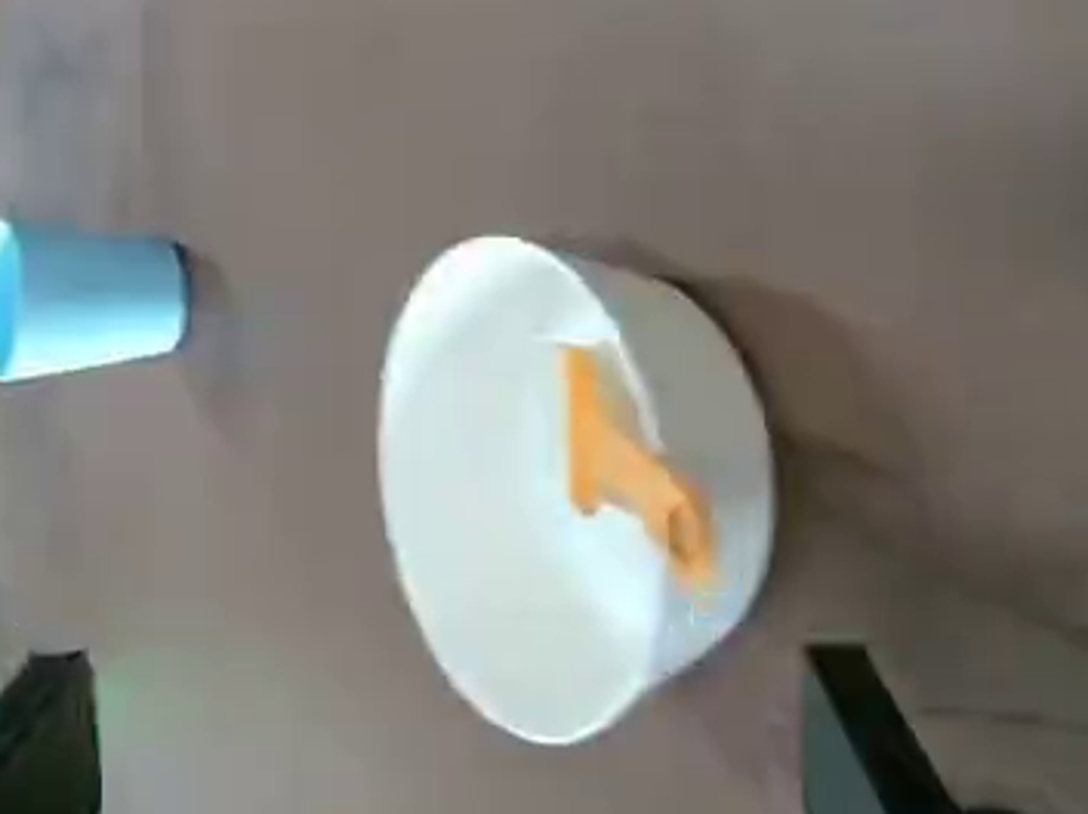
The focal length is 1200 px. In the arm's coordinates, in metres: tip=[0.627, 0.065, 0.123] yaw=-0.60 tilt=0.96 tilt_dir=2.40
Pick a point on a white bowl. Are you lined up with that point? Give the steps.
White bowl: at (553, 615)
Going straight down, the gripper lands at: (1013, 517)
Offset right in the image ≈ -0.117 m
Offset up in the image ≈ -0.044 m
Image right, in the arm's axes = (cos(yaw), sin(yaw)) = (cos(-0.60), sin(-0.60)) = (0.825, -0.565)
Image up, in the arm's axes = (-sin(yaw), cos(yaw)) = (0.565, 0.825)
Move = offset right × image right + offset up × image up = -0.117 × (0.825, -0.565) + (-0.044) × (0.565, 0.825) = (-0.121, 0.030) m
Goal = tip + move = (0.627, 0.065) + (-0.121, 0.030) = (0.506, 0.095) m
Distance to move = √((-0.121)² + 0.030²) = 0.125 m
Lined up (within 0.02 m)? 0.125 ≥ 0.02, so no
